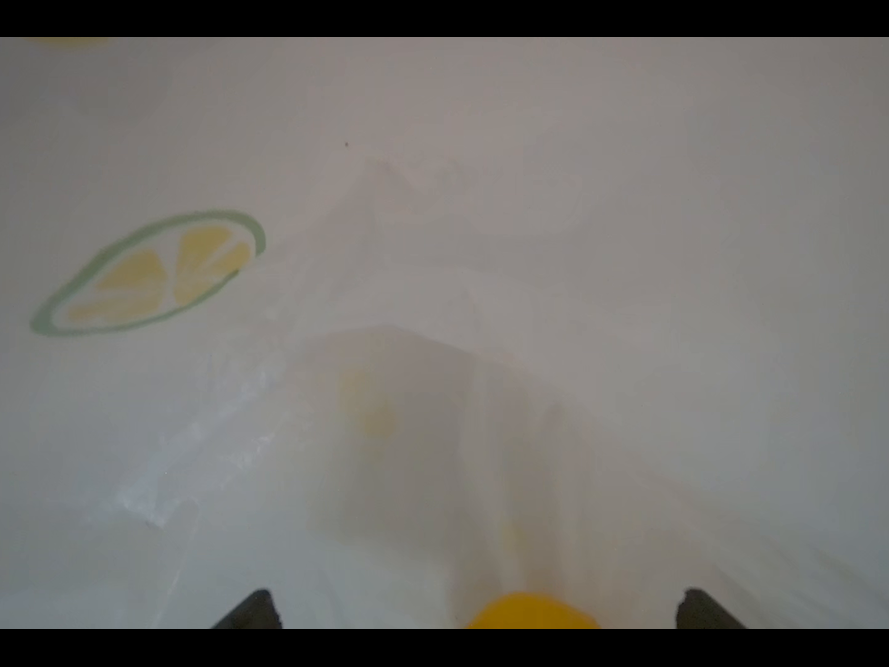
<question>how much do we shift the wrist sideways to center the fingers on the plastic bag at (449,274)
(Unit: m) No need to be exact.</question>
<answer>Left: 0.01 meters</answer>
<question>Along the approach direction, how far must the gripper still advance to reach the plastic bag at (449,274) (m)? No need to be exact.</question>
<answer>0.15 meters</answer>
